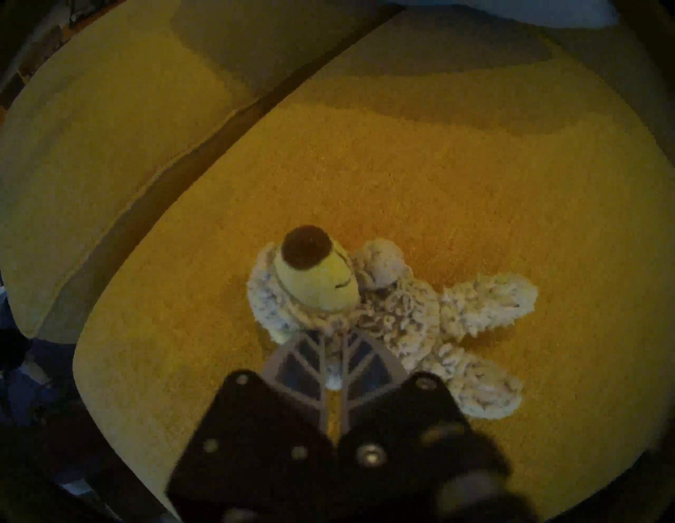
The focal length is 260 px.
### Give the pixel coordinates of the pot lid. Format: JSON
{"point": null}

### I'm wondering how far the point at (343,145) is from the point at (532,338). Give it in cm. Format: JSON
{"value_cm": 17.0}

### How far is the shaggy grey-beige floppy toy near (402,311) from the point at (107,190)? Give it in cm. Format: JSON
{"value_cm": 24.9}

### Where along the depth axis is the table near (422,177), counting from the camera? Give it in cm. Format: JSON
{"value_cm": null}

